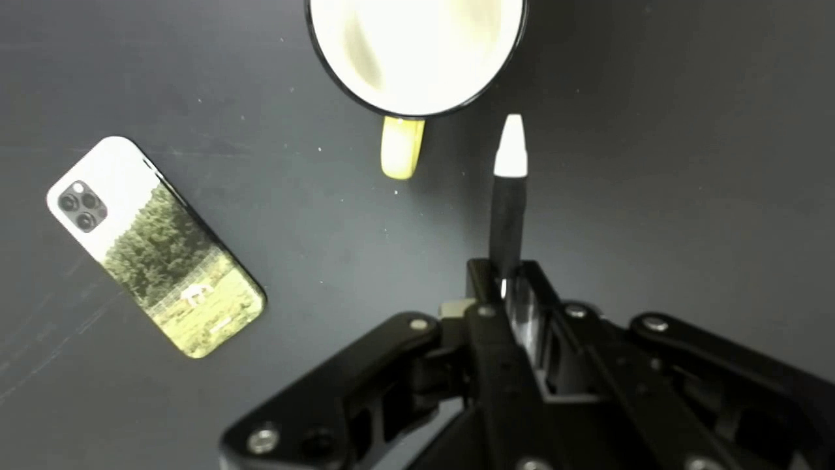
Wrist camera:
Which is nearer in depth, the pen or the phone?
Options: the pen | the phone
the pen
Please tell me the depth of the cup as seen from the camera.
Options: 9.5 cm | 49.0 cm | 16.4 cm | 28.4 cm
28.4 cm
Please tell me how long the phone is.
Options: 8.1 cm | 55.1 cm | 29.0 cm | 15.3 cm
15.3 cm
